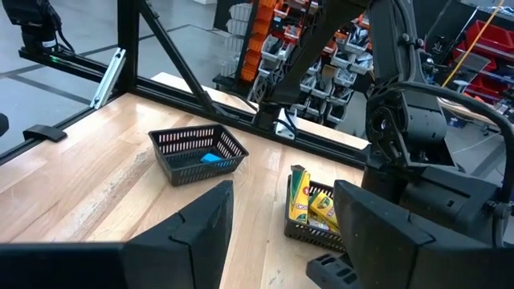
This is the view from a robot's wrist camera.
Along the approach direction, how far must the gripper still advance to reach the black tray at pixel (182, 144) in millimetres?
Approx. 388mm
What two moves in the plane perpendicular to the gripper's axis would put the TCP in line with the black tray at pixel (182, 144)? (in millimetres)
Left: 161mm, down: 122mm
